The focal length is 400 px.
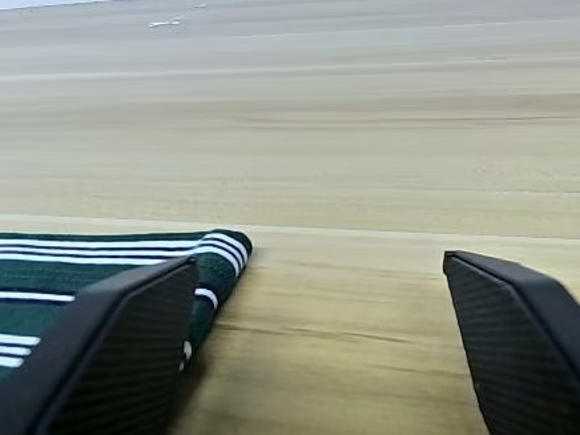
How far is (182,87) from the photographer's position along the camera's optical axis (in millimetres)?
295

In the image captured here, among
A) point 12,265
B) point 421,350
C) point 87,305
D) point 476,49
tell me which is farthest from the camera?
point 476,49

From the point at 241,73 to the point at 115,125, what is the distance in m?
0.10

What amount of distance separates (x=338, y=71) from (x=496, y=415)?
0.844ft

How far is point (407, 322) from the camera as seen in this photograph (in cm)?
11.1

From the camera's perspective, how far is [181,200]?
18.1 centimetres

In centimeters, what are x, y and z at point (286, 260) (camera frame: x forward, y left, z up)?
(13.9, 0.1, -1.5)

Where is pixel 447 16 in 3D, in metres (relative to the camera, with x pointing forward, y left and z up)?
(0.372, -0.151, 0.193)

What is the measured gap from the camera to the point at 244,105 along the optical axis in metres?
0.26

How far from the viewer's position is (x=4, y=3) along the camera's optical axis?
64.9 cm

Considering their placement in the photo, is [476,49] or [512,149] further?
[476,49]

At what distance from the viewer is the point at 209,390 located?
0.10 meters

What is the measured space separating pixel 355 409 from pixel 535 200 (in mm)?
108

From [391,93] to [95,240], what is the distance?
18.1 centimetres

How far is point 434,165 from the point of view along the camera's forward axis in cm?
17.7

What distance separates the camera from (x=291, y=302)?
0.406 feet

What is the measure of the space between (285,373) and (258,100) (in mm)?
196

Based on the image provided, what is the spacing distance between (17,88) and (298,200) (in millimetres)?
281

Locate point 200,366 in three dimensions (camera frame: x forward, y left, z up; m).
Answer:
(0.111, 0.024, -0.040)

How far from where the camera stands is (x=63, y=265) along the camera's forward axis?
0.14m

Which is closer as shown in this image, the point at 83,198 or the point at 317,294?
the point at 317,294

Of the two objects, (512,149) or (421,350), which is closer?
(421,350)

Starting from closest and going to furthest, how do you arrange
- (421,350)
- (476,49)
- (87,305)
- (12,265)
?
(87,305) < (421,350) < (12,265) < (476,49)
